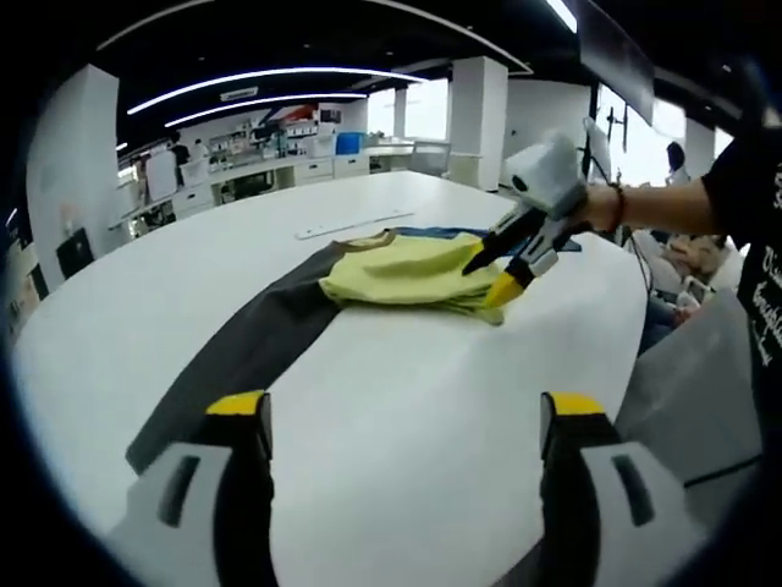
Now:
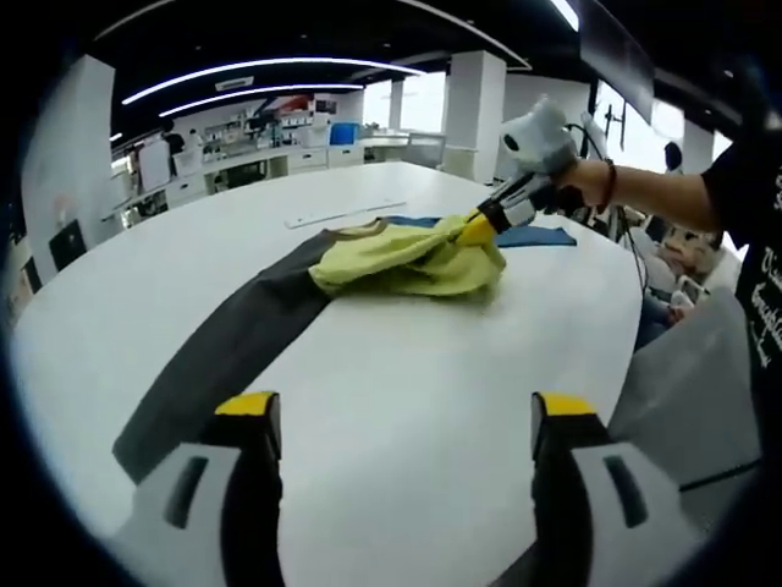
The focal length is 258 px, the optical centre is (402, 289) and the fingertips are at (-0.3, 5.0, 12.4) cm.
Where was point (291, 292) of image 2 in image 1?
[301, 303]
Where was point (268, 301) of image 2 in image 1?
[279, 312]
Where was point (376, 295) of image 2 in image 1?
[384, 305]
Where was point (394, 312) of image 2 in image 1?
[402, 322]
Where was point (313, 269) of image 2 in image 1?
[323, 281]
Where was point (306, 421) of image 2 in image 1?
[315, 427]
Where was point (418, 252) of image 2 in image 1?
[427, 265]
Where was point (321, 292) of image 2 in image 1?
[331, 302]
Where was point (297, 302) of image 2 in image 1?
[308, 312]
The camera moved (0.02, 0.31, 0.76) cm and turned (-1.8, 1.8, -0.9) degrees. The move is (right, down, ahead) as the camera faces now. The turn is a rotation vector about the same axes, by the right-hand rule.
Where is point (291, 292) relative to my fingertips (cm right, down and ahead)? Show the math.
Match in image 1: (301, 303)
Lens distortion: small
Corrected for the turn = (301, 303) rotated by (1.8, -1.8, 0.9) degrees = (292, 293)
Parallax in x = 292 - 291 = 1 px, too small to triangulate
Depth by eye ≈ 29.0 cm
Right of the camera ≈ -13.3 cm
Down from the camera ≈ 0.4 cm
From the fingertips = (right, down, depth) - fingertips = (-13.3, 0.4, 29.0) - (-0.3, 5.0, 12.4) = (-13.0, -4.6, 16.6) cm
Would closing now pinch that exact spot? no
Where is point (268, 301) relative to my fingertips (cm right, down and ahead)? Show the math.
Match in image 1: (279, 312)
Lens distortion: small
Corrected for the turn = (279, 312) rotated by (1.8, -1.8, 0.9) degrees = (269, 302)
Parallax in x = 269 - 268 = 1 px, too small to triangulate
Depth by eye ≈ 28.2 cm
Right of the camera ≈ -16.2 cm
Down from the camera ≈ 1.5 cm
From the fingertips = (right, down, depth) - fingertips = (-16.2, 1.5, 28.2) - (-0.3, 5.0, 12.4) = (-15.9, -3.5, 15.8) cm
Would closing now pinch that exact spot? no
